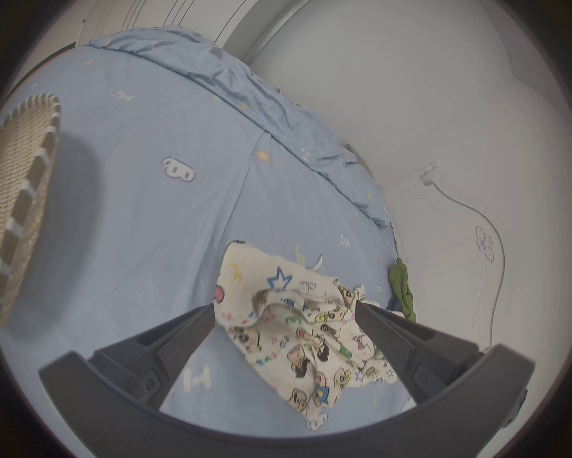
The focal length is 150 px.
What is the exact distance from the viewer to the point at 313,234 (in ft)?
1.071

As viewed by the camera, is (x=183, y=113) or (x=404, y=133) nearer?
(x=183, y=113)

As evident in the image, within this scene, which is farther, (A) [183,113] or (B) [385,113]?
(B) [385,113]

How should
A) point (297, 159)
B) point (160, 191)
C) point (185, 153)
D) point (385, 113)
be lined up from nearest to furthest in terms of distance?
point (160, 191)
point (185, 153)
point (297, 159)
point (385, 113)

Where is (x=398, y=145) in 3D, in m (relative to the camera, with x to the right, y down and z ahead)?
(1.161, -0.871, 1.257)

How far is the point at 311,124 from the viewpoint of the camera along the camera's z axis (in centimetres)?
53.1

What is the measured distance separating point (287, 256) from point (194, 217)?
0.152 m

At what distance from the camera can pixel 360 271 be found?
0.408m

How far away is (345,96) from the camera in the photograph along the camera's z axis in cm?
99.5

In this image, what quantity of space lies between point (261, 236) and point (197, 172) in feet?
0.449

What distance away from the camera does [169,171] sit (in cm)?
17.4

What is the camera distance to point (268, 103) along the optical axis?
1.224 feet

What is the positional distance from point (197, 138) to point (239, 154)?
8.4 centimetres

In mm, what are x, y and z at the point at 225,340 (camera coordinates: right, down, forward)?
(-66, 123, 142)

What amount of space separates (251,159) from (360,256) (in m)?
0.401

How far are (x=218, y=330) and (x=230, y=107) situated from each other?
1.547 feet

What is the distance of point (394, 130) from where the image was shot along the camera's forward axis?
1.147 m

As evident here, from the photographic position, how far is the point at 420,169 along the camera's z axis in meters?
0.963

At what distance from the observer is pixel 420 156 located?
102.4 centimetres

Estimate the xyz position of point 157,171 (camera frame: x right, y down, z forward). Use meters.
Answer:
(-0.170, -0.076, 0.161)

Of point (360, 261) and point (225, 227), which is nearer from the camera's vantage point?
point (225, 227)

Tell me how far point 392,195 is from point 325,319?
1.286 meters

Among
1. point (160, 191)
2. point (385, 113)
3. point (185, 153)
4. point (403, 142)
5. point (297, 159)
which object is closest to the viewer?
point (160, 191)
